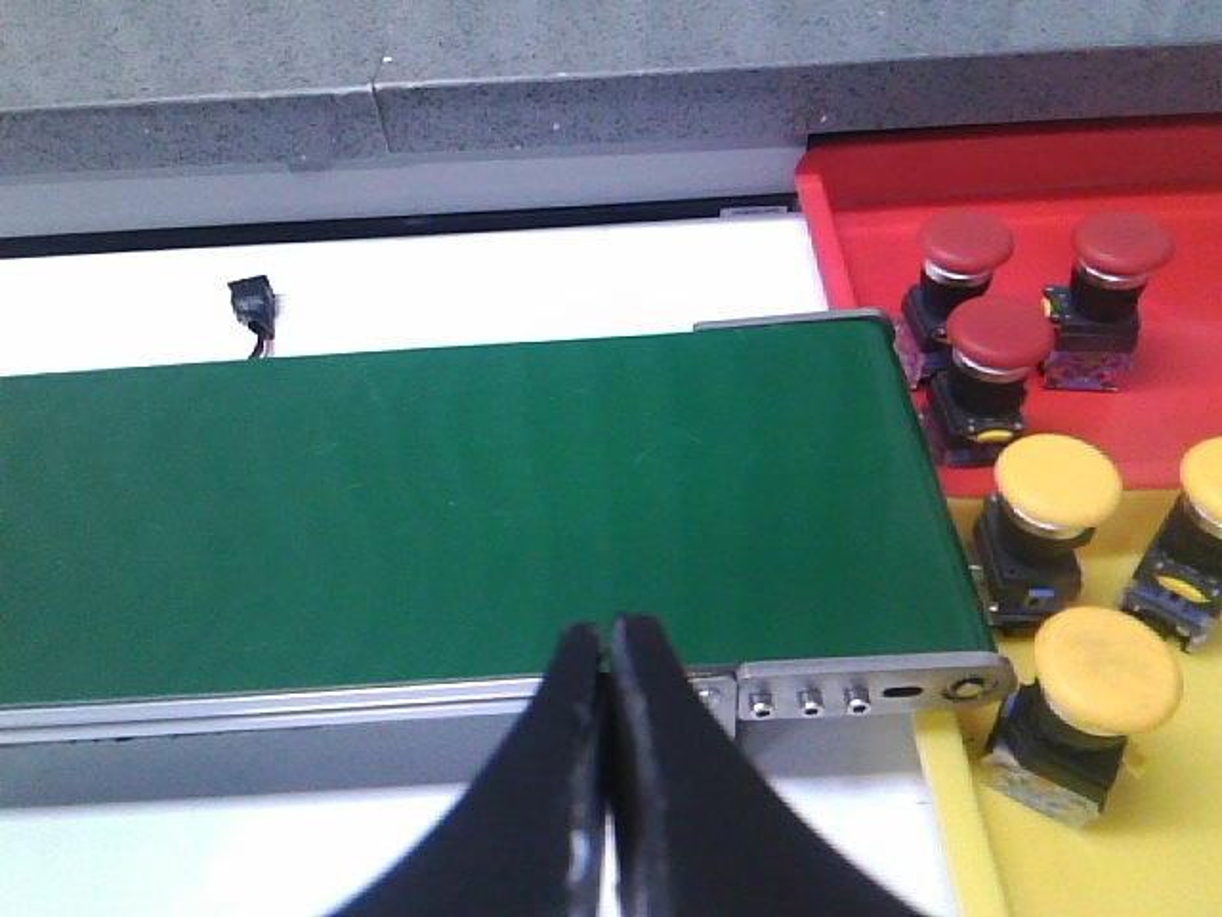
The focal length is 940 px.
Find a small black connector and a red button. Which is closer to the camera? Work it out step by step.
Small black connector: pixel (252, 297), depth: about 50.0 cm
Red button: pixel (969, 243), depth: about 39.1 cm
Comparison: 39.1 < 50.0
Closer to the camera: red button
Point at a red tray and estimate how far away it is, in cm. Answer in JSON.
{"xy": [867, 190], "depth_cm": 52.4}
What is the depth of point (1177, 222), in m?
0.51
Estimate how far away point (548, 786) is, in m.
0.08
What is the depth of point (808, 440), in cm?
33.5
